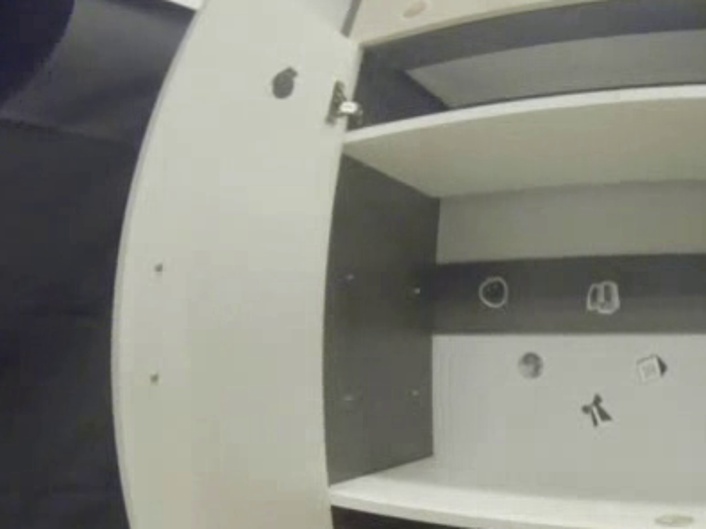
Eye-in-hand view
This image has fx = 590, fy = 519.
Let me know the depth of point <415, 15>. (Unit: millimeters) I'd estimate 680 millimeters.
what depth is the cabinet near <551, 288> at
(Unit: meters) Somewhere near 0.780 meters.
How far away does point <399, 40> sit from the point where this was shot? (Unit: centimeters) I'd estimate 70.4 centimeters.
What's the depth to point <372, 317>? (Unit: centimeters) The camera is 75.5 centimeters from point <372, 317>.
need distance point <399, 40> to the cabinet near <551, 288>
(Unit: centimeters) About 45.0 centimeters.
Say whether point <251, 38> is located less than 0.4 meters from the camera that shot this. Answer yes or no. No.
